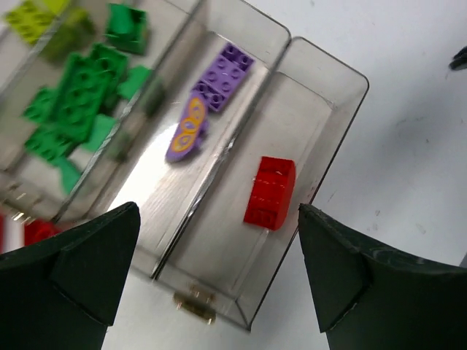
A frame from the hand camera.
1. After applying np.flipud to the image, which would appear higher, the small purple brick at (x=193, y=120) or the red lego at (x=274, y=181)?
the red lego
2. Which way should I push the red lego at (x=274, y=181) to get it farther from the small purple brick at (x=193, y=120): left or right, from the camera's view?
right
